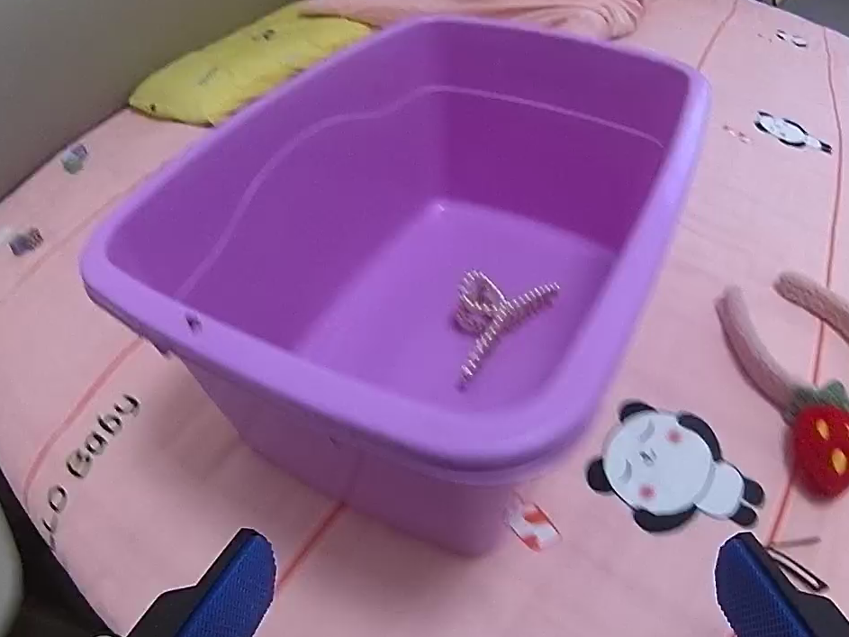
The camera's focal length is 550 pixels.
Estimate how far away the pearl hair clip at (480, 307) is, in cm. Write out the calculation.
Actual span ≈ 4.9 cm
Edge pixels: (460, 287), (506, 333)
Span in pixels = √((506 - 460)² + (333 - 287)²) = 65 px
Distance = focal length · actual span / span in pixels = 550 · 4.9 / 65 = 41.5 cm
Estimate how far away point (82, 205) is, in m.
0.541
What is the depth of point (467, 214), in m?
0.513
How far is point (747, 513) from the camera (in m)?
0.334
